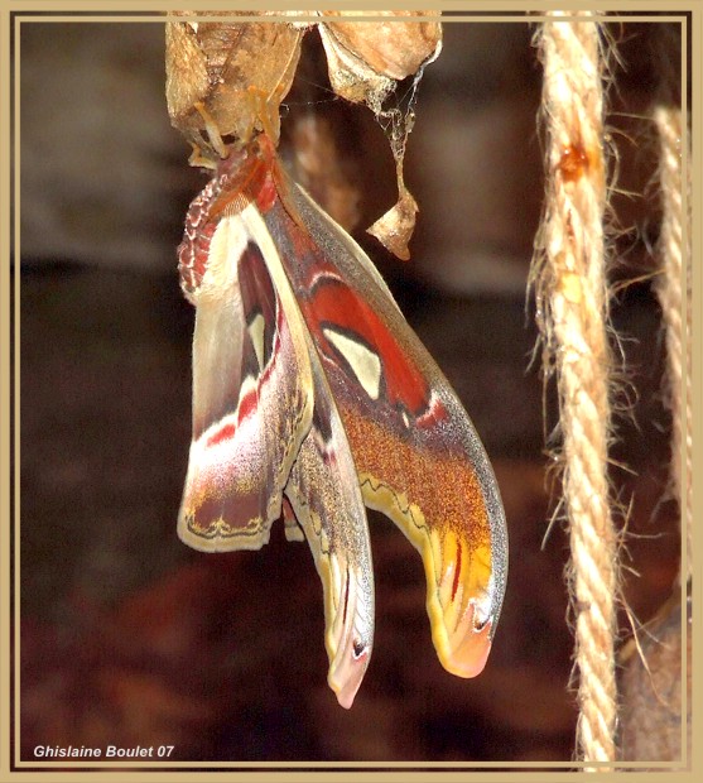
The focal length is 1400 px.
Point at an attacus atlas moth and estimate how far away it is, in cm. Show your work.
Location: (330, 417)
Endpoints: (218, 164), (461, 675)
Apparent size = sqrt((461 - 218)^2 + (675 - 164)^2) = 566 px
True size: about 12.7 cm
Distance from the camera = focal length * true size / apparent size = 1400 * 12.7 / 566 = 31.4 cm
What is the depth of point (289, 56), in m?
0.292
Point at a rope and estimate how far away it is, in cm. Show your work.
Location: (582, 352)
Endpoints: (563, 18), (601, 757)
Apparent size = sqrt((601 - 563)^2 + (757 - 18)^2) = 740 px
True size: about 17.9 cm
Distance from the camera = focal length * true size / apparent size = 1400 * 17.9 / 740 = 33.9 cm
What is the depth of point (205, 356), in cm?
31.4
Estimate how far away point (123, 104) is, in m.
0.353
